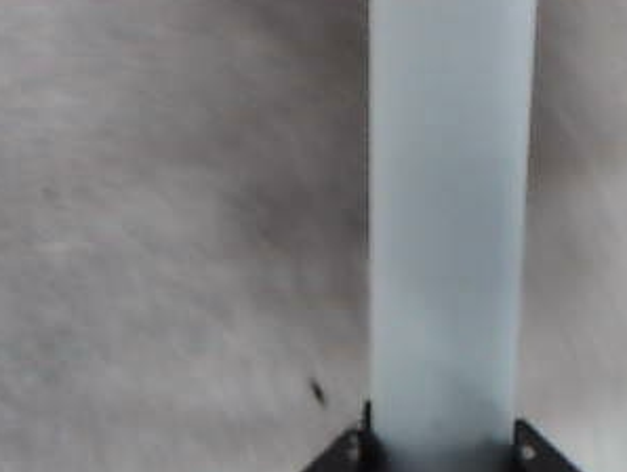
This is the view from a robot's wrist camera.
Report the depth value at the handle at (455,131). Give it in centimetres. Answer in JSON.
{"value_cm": 10.7}
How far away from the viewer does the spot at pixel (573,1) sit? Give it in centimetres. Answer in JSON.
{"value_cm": 23.4}
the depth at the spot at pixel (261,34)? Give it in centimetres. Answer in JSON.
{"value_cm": 24.2}
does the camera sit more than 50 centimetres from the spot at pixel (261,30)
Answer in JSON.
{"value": false}
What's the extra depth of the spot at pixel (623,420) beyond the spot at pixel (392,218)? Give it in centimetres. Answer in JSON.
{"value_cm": 10.8}
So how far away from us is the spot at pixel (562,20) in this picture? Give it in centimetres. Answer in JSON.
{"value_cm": 23.4}
